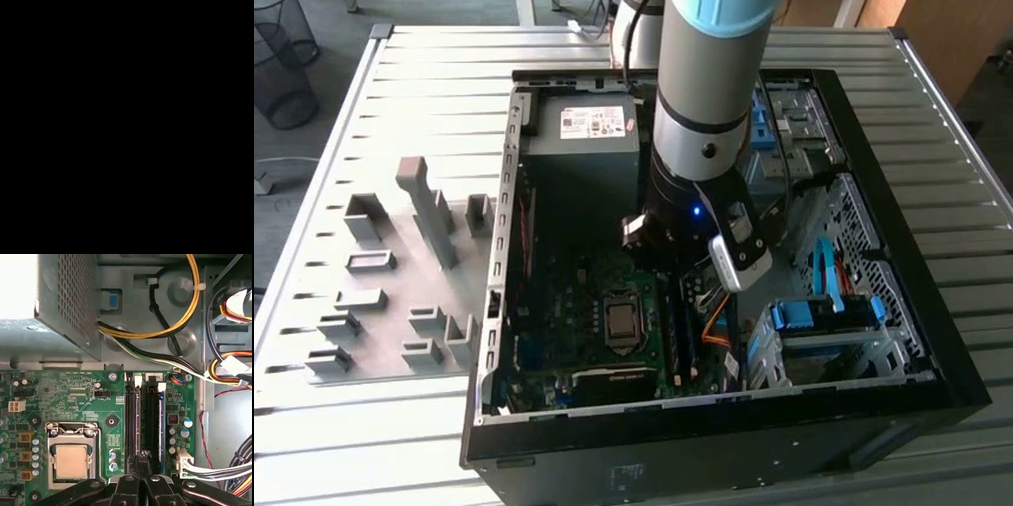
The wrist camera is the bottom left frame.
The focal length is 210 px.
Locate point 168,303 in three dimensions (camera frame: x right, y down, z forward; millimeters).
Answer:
(43, -77, 211)

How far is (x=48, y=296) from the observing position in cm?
6.9

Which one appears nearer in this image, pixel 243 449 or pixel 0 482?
pixel 243 449

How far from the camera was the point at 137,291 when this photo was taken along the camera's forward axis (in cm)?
21.2

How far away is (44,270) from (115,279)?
0.533ft

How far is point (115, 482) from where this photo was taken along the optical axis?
10.0 cm

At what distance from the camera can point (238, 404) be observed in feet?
0.70

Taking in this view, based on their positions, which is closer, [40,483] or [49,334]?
[49,334]

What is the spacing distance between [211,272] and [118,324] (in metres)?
0.10

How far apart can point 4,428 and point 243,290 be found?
9.21 inches

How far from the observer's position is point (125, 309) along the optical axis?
211 mm

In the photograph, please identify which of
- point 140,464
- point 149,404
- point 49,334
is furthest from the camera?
point 149,404

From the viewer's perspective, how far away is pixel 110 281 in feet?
0.70

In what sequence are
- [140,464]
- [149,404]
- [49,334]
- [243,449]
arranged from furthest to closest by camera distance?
1. [149,404]
2. [243,449]
3. [140,464]
4. [49,334]

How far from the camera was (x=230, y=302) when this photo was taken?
148 millimetres

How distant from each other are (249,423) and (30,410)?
223mm

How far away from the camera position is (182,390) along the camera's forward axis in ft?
0.66

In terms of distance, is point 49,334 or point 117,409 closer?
point 49,334

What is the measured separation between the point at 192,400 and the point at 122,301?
12.1 cm

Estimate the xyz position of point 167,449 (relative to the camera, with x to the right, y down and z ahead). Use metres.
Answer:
(0.039, 0.064, 0.191)

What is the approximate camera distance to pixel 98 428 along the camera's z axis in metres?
0.20

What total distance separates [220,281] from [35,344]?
0.17 meters

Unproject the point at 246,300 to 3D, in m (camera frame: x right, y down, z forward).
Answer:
(0.083, -0.055, 0.143)
